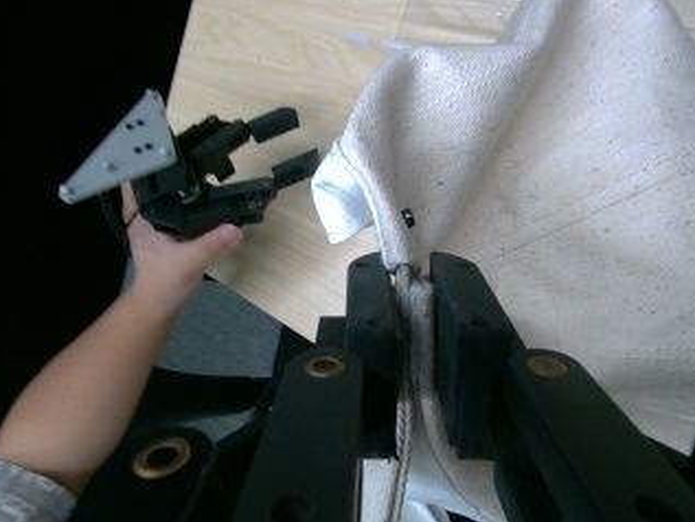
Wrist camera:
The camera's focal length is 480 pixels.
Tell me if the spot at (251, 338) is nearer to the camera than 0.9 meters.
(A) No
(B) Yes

A

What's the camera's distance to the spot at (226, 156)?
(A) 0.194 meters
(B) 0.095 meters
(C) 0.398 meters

C

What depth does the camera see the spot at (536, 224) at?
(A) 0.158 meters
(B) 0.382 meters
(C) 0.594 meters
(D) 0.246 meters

A

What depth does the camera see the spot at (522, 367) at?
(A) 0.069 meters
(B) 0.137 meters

A

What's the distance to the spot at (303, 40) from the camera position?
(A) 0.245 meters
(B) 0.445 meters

B

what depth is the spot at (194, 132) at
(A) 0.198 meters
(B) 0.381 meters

B

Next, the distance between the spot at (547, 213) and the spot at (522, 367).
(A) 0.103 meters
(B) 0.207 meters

A

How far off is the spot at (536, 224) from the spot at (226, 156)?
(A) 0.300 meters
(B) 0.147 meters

A

